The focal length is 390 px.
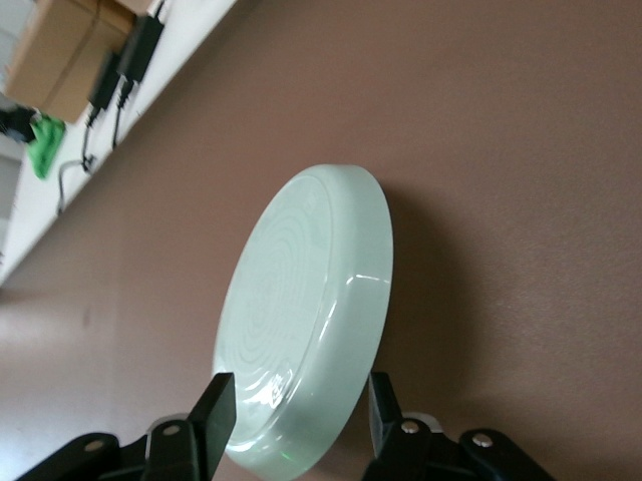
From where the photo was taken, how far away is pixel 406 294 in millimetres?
219

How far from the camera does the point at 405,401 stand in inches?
8.03

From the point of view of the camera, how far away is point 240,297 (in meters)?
0.257

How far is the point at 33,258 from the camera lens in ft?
2.693

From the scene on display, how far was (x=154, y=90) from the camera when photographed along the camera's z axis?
0.585 meters

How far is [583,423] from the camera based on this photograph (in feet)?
0.510

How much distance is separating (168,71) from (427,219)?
50.9 cm

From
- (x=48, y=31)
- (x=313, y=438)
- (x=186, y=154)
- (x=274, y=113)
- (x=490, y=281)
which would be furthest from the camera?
(x=48, y=31)

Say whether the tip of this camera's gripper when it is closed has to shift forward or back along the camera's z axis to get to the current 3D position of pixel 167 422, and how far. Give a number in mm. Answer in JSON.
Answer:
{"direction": "back", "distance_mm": 47}

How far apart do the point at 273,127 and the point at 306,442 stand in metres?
0.272

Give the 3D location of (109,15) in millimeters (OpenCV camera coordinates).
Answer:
(-392, -420, 704)

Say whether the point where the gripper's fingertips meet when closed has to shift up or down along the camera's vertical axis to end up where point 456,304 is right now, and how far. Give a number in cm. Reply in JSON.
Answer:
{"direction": "up", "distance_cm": 3.2}

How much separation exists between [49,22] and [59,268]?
0.429m

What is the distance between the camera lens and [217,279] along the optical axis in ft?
1.153

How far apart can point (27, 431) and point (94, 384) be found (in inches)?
9.05

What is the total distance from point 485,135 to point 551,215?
59 millimetres

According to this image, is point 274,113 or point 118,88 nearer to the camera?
point 274,113

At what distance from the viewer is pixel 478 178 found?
8.23 inches

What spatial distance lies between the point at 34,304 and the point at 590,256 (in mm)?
876

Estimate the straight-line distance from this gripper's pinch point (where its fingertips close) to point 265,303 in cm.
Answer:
6.6

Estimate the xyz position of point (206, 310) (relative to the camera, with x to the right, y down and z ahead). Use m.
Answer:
(-0.107, 0.059, 0.351)

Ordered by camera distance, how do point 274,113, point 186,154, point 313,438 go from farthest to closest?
point 186,154, point 274,113, point 313,438

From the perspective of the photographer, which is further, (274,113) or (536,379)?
(274,113)

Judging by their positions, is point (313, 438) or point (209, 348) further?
point (209, 348)

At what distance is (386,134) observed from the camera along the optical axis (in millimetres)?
261

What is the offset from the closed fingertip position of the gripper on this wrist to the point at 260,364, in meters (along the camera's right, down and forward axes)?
(-0.021, -0.003, 0.029)

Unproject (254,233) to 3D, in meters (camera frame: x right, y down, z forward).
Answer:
(-0.048, -0.008, 0.269)
